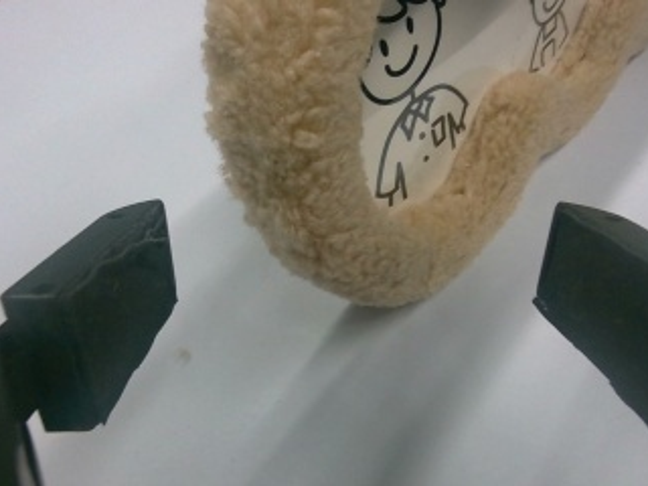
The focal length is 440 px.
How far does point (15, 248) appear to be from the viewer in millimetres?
186

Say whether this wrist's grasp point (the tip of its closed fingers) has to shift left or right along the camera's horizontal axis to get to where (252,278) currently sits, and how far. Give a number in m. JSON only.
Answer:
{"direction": "left", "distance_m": 0.033}

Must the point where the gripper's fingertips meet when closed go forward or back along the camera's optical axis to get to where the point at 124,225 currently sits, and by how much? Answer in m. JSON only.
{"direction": "back", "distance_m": 0.023}

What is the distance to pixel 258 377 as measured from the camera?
0.15 m

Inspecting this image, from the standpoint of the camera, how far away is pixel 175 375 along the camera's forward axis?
5.88 inches

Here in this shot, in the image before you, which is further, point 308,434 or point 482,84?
point 482,84

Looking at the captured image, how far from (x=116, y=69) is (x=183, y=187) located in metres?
0.11

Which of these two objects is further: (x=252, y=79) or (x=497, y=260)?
(x=497, y=260)

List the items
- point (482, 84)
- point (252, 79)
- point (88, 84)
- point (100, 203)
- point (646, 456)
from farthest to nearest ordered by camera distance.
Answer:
point (88, 84), point (100, 203), point (482, 84), point (646, 456), point (252, 79)

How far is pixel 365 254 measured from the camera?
120 mm

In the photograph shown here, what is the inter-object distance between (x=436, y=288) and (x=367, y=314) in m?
0.03

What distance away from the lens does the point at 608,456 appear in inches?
4.97

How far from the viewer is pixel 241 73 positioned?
96mm

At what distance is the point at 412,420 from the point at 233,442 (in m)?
0.06

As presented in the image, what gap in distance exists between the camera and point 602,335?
0.08 m

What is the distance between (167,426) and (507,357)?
113 mm

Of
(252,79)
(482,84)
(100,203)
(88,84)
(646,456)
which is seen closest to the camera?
(252,79)

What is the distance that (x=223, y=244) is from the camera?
179mm

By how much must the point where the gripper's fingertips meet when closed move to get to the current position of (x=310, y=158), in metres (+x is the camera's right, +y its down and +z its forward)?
(-0.009, -0.014, -0.009)

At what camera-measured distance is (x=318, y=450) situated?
13.3 centimetres

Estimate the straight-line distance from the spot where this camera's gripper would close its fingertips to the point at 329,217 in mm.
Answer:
5

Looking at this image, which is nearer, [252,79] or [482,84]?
[252,79]

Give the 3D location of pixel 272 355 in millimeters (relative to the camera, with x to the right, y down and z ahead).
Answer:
(-18, 39, 151)

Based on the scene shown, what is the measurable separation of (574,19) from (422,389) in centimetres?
16.7

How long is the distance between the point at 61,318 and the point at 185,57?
0.759 ft

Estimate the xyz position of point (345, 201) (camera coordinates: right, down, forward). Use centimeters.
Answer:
(0.5, -1.0, 10.8)

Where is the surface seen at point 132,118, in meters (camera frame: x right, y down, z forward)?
(-0.100, -0.065, 0.230)
